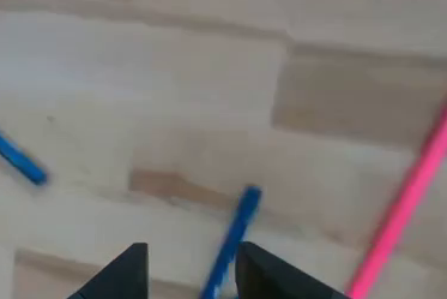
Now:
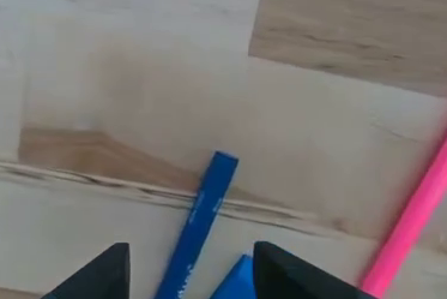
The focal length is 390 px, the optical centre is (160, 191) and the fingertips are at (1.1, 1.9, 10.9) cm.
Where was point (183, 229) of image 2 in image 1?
[226, 235]
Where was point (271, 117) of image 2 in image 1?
[285, 163]
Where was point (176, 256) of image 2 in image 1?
[222, 253]
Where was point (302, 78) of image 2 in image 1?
[306, 140]
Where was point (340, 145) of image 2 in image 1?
[334, 183]
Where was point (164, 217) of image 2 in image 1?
[215, 227]
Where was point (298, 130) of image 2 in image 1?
[304, 172]
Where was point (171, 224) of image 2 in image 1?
[219, 231]
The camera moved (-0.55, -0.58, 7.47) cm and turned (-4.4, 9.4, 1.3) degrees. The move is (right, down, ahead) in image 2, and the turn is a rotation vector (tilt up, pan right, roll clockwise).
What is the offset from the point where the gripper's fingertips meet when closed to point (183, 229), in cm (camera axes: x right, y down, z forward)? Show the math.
In image 1: (226, 235)
Lens distortion: small
Corrected for the turn = (226, 235) rotated by (4.4, -9.4, -1.3) degrees = (162, 204)
Shift in y = 204 − 229 = -25 px
Pixels from centre = 204 − 191 = 13 px
Depth = (focal length × move down − pixels from centre × move ahead) / shift = (390 × (-0.58) − 13 × 7.47) / (-25) = (-226.2 − 97.11) / (-25) = -323.31 / (-25) = 12.9 cm
Right of the camera = (x − centre x) × depth / focal length = (183 − 160) × 12.9 / 390 = 0.8 cm
Down from the camera = (y − centre y) × depth / focal length = (229 − 191) × 12.9 / 390 = 1.3 cm
From the fingertips = (right, down, depth) − fingertips = (0.8, 1.3, 12.9) − (1.1, 1.9, 10.9) = (-0.3, -0.6, 2.0) cm
Would closing now pinch that exact spot? no
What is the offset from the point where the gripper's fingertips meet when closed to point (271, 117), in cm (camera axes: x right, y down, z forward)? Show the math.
In image 1: (285, 163)
Lens distortion: small
Corrected for the turn = (285, 163) rotated by (4.4, -9.4, -1.3) degrees = (217, 132)
Shift in x = 217 − 271 = -54 px
Pixels from centre = 217 − 160 = 57 px
Depth = (focal length × move right − pixels from centre × move ahead) / shift = (390 × (-0.55) − 57 × 7.47) / (-54) = (-214.5 − 425.79) / (-54) = -640.29 / (-54) = 11.9 cm
Right of the camera = (x − centre x) × depth / focal length = (271 − 160) × 11.9 / 390 = 3.4 cm
Down from the camera = (y − centre y) × depth / focal length = (117 − 191) × 11.9 / 390 = -2.3 cm
From the fingertips = (right, down, depth) − fingertips = (3.4, -2.3, 11.9) − (1.1, 1.9, 10.9) = (2.3, -4.2, 1.0) cm
Would closing now pinch that exact spot? no
